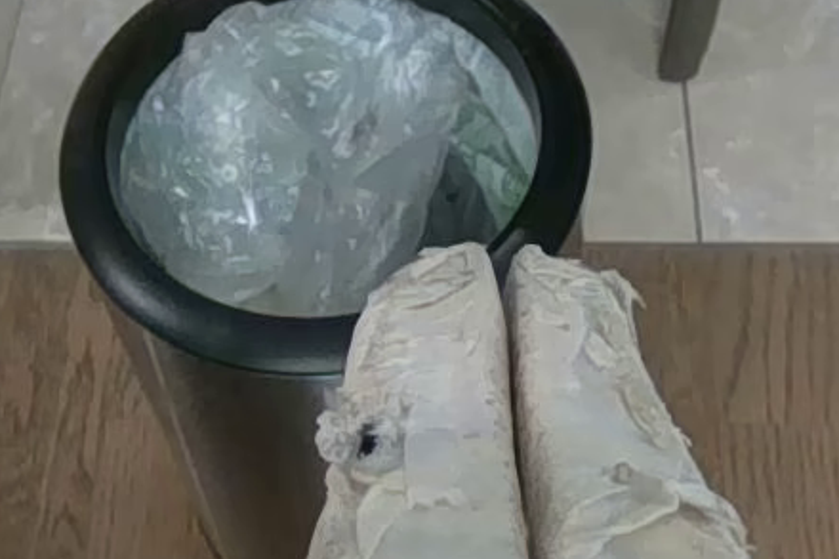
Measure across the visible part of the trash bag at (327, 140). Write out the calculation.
Physical size ≈ 17.1 cm
Endpoints: (141, 240), (493, 53)
Size in the image = √((493 - 141)² + (240 - 53)²) = 399 px
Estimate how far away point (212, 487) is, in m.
0.592
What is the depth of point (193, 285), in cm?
48.0
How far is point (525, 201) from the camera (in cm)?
46.0
